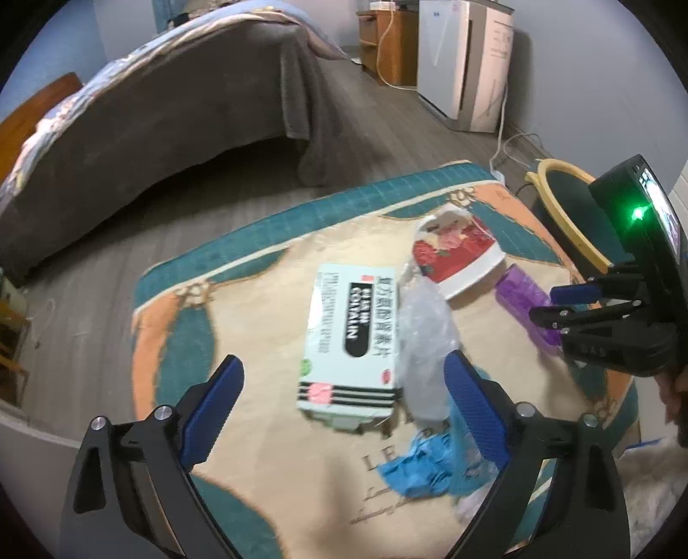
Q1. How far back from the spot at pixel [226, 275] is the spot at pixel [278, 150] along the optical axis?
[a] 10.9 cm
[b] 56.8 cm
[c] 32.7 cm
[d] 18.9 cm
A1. [b]

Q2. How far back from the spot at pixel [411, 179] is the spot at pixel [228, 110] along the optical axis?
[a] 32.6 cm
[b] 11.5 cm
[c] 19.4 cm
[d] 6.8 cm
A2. [c]

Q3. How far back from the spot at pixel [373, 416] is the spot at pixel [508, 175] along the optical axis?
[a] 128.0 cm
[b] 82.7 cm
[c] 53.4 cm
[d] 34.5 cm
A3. [c]

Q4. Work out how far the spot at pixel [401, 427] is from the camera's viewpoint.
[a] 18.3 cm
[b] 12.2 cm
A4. [a]

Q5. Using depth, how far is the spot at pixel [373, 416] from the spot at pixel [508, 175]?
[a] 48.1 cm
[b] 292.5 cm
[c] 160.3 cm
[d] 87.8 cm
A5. [d]

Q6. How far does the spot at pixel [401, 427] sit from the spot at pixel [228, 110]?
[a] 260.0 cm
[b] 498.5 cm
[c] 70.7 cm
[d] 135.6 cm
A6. [c]

